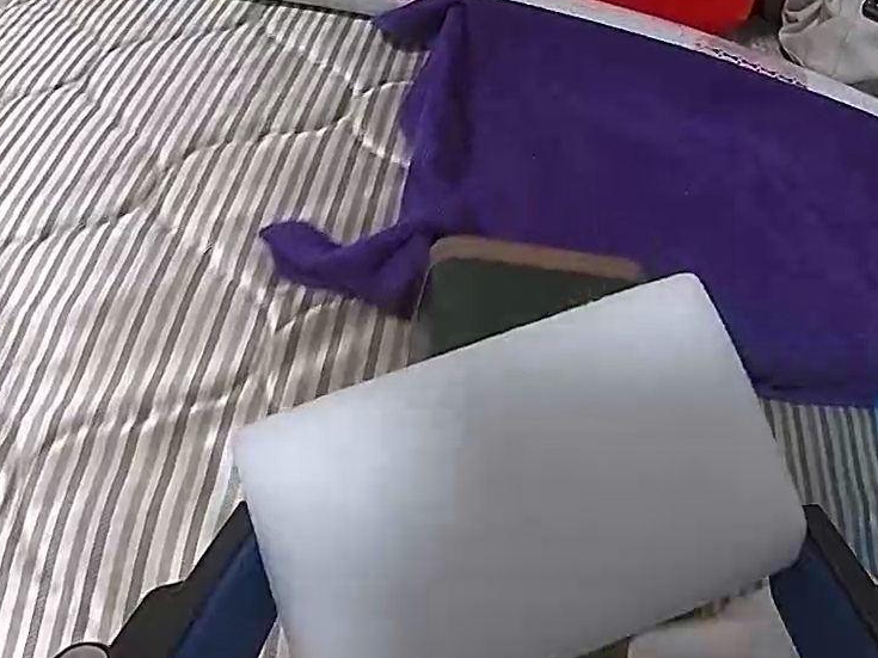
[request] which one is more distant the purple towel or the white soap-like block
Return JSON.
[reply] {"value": "purple towel"}
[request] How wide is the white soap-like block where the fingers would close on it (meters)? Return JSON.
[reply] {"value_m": 0.049}
